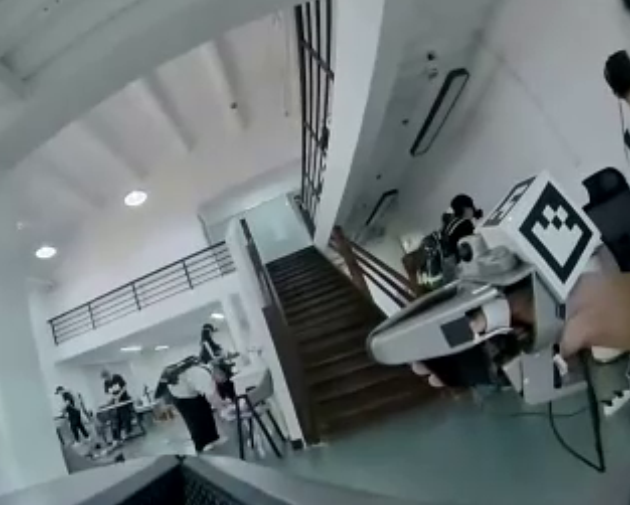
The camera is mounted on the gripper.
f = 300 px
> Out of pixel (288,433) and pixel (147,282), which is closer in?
pixel (288,433)
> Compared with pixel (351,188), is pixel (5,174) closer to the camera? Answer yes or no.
Yes.
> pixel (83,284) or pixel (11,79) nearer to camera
pixel (11,79)
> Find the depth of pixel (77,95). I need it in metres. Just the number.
1.09
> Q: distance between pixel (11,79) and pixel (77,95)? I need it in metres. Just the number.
0.35
